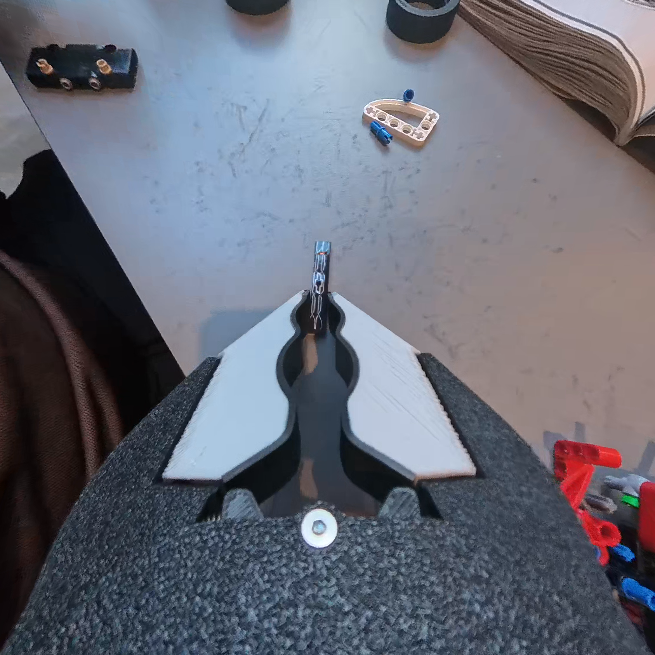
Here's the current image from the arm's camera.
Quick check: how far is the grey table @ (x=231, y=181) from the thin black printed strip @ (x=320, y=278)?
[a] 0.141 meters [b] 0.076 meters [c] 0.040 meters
b
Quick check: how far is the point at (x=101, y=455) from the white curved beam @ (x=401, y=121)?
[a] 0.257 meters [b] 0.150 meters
a
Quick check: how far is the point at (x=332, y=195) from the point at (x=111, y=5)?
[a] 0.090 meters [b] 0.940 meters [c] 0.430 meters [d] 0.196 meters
d
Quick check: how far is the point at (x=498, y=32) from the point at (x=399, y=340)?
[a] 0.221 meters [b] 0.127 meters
a
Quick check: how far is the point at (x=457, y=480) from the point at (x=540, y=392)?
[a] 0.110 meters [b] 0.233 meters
a
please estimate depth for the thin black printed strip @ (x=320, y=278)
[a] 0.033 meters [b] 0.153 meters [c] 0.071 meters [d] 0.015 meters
b
